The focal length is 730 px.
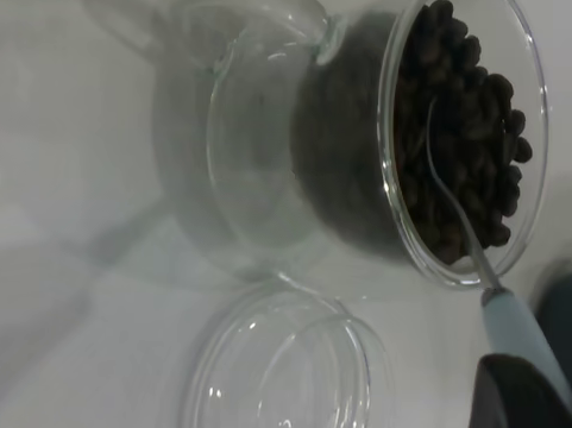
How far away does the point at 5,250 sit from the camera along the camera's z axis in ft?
0.639

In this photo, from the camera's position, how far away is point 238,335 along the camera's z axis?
0.828 feet

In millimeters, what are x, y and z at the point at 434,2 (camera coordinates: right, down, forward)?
(40, -57, 202)

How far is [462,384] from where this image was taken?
35.3 cm

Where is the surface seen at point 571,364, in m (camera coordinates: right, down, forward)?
(0.145, 0.077, 0.372)

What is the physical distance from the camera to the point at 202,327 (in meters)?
0.241

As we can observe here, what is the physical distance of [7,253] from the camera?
0.195 metres

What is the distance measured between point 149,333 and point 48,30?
0.308 ft

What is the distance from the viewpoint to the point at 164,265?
23.0 cm

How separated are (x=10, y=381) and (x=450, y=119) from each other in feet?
0.469

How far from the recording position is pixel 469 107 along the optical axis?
215mm

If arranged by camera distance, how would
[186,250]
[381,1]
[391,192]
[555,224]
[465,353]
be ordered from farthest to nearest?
[555,224], [465,353], [381,1], [186,250], [391,192]

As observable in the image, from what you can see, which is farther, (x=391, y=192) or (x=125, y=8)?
(x=125, y=8)

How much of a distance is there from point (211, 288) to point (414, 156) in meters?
0.086

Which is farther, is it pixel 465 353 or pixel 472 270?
pixel 465 353

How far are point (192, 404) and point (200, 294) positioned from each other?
0.037 meters

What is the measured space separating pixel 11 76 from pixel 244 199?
88mm

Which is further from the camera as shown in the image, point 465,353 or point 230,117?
point 465,353

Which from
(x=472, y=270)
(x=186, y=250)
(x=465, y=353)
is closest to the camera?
(x=472, y=270)

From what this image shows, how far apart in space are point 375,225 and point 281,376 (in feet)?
0.313

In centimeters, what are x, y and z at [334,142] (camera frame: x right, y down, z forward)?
(1.3, -2.0, 19.9)

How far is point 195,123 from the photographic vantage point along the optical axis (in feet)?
0.782

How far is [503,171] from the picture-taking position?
0.219 meters
